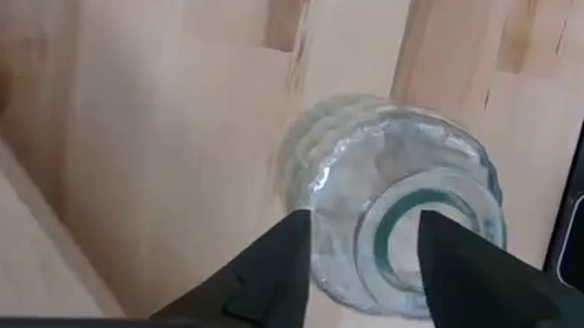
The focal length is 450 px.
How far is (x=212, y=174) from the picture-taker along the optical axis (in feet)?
0.624

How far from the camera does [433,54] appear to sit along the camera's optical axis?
188 mm

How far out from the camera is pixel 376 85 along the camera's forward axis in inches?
7.41

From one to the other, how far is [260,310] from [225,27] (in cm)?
14.1

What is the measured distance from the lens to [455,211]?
0.105 metres

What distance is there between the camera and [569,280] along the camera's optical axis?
0.631 ft

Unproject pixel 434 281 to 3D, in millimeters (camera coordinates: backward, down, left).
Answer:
(-91, 24, -29)

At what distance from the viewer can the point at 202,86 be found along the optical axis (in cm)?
18.3

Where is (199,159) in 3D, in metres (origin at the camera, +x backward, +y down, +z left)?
(-0.189, -0.002, 0.037)

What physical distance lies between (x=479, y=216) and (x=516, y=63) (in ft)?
0.385

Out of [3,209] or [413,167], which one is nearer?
[413,167]

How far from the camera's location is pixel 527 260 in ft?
0.690

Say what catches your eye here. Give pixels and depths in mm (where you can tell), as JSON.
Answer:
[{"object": "ribbed clear jar", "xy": [395, 230]}, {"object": "desk", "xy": [160, 64], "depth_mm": 180}]

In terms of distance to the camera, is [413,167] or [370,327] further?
[370,327]

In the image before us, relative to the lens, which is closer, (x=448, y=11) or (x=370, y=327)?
(x=448, y=11)

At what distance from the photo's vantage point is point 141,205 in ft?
0.625

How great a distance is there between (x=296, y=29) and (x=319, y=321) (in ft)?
0.424

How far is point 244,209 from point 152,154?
43 millimetres
